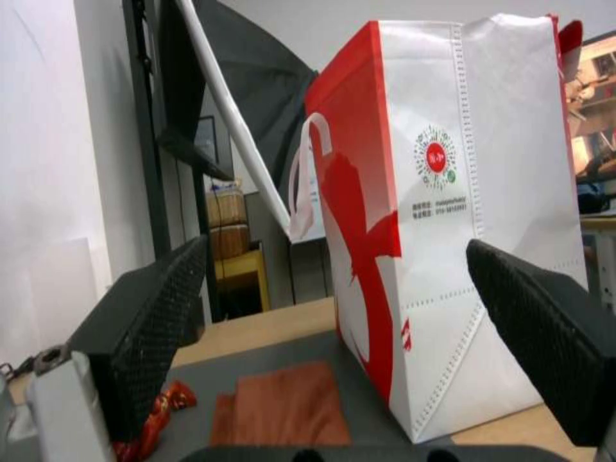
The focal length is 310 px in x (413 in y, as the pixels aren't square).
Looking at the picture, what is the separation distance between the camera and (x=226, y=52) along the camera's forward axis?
991 millimetres

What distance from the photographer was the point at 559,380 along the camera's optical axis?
0.084m

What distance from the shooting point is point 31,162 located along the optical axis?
826 mm

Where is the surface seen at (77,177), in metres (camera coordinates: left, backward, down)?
(0.615, -0.828, -0.114)

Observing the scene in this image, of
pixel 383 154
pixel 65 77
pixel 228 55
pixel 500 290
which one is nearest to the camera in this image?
pixel 500 290

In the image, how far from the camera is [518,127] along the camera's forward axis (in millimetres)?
302

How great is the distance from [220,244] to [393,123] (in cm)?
216.5

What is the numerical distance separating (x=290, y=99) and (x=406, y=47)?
0.847m

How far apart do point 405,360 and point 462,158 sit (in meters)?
0.153

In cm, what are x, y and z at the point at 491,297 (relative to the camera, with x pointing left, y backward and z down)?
(-6.5, -11.1, 1.7)

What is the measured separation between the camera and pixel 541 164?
305mm

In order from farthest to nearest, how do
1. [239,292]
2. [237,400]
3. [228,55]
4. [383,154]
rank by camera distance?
[239,292]
[228,55]
[237,400]
[383,154]

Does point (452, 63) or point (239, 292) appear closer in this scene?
point (452, 63)

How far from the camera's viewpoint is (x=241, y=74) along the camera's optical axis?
1.007 m

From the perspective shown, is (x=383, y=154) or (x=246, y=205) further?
(x=246, y=205)

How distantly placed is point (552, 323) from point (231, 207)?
244.7 centimetres

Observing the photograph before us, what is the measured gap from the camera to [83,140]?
82.6 centimetres

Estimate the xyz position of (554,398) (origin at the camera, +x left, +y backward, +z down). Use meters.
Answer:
(-0.069, -0.087, 0.034)

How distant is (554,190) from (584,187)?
1094mm

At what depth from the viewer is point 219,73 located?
0.963 meters

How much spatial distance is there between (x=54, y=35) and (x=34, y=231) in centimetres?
39.3

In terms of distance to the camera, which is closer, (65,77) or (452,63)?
(452,63)

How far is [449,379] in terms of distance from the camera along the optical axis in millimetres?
296
